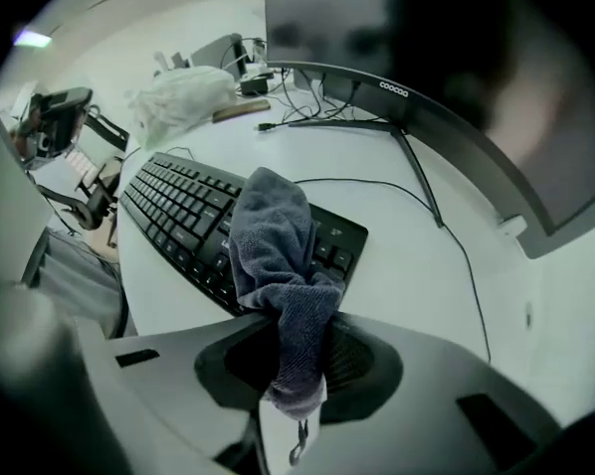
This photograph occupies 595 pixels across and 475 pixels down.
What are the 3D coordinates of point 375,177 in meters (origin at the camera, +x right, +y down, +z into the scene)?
(0.112, -0.087, 0.193)

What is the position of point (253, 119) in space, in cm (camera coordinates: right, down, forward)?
(-10.7, -27.7, 29.6)

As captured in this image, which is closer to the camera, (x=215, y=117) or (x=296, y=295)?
(x=296, y=295)

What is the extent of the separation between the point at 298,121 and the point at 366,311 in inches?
14.07

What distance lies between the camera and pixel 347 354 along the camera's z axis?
0.07 m

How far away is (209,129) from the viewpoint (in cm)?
29.2

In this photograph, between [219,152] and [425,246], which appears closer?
[425,246]

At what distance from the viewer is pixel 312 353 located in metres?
0.08

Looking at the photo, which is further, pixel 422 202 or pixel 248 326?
pixel 422 202

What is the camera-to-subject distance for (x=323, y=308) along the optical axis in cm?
8.6

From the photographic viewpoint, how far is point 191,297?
0.478 feet

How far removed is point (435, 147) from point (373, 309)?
1.078 feet

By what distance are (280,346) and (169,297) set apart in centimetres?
15.6

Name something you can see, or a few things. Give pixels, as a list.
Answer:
- dark blue-grey terry cloth (273, 237)
- wide curved black monitor (483, 87)

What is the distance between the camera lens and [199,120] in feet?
1.00

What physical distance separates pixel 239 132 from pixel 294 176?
19.4 centimetres

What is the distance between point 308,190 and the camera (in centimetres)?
19.0

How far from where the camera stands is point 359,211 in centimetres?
17.2
